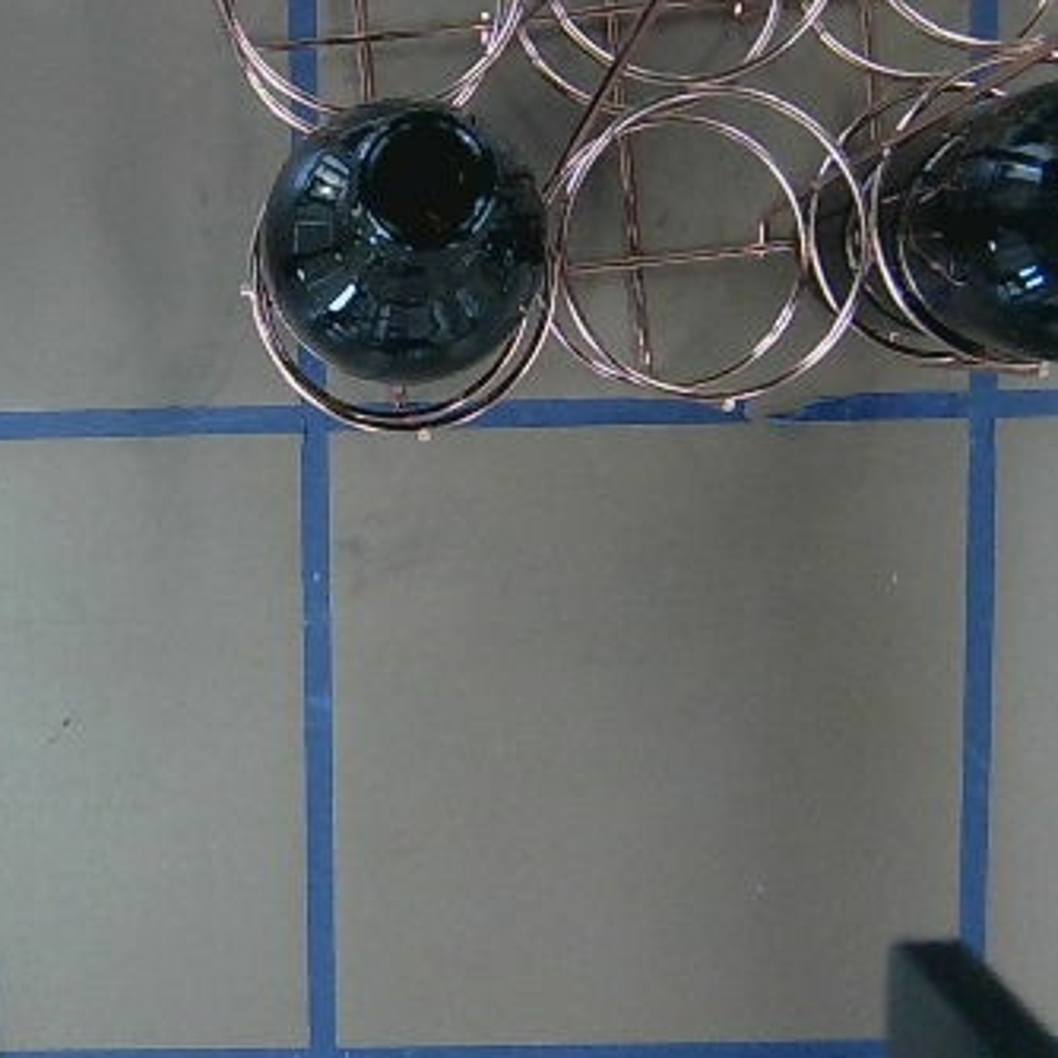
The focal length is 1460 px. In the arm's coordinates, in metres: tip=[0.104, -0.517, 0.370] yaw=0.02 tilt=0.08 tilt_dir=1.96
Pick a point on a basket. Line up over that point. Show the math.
Basket: pixel (663, 289)
Where the gripper would land: (388, 582)
Gap right in the image ≈ 0.099 m
Gap up in the image ≈ 0.104 m
Image right, in the arm's axes = (cos(yaw), sin(yaw)) = (cos(0.02), sin(0.02)) = (1.000, 0.020)
Image up, in the arm's axes = (-sin(yaw), cos(yaw)) = (-0.020, 1.000)
Move = gap right × image right + gap up × image up = 0.099 × (1.000, 0.020) + 0.104 × (-0.020, 1.000) = (0.097, 0.106) m
New position = tip + move = (0.104, -0.517) + (0.097, 0.106) = (0.201, -0.411) m
Length of the move = √(0.097² + 0.106²) = 0.144 m
Lined up to begin with (within 0.02 m)? 0.144 ≥ 0.02, so no
